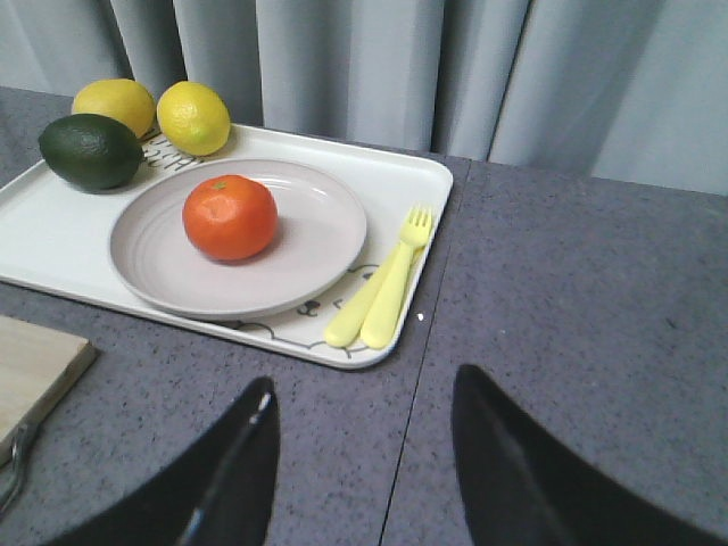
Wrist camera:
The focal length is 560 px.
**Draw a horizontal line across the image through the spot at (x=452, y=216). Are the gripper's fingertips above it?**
No.

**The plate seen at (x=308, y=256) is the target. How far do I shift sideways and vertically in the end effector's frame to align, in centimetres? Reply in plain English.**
To line the gripper up with the plate seen at (x=308, y=256) in its own frame, it should move 4.4 cm to the left and 8.5 cm down.

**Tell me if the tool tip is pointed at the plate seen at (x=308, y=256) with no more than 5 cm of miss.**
No.

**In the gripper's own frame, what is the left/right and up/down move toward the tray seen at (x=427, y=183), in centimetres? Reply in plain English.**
In the tool frame, pointing the fingers straight at the tray seen at (x=427, y=183) calls for a shift of 6.3 cm to the right and 4.8 cm down.

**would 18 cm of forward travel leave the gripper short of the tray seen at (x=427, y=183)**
Yes.

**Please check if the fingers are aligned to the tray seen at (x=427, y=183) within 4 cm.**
No.

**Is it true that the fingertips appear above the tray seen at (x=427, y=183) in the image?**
No.

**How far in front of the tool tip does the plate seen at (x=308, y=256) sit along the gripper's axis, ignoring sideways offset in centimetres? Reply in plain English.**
The remaining forward travel before the fingers are even with the plate seen at (x=308, y=256) is 32.7 cm.

